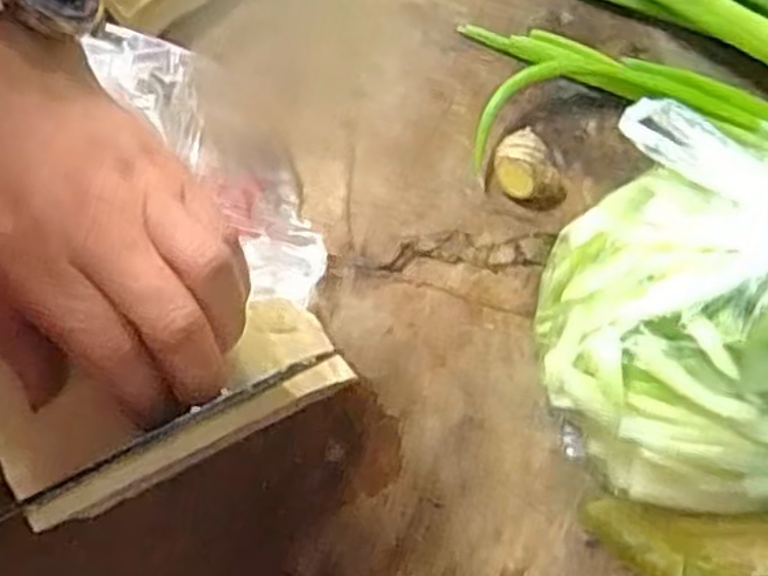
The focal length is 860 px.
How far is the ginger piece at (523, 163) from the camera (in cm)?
36.0
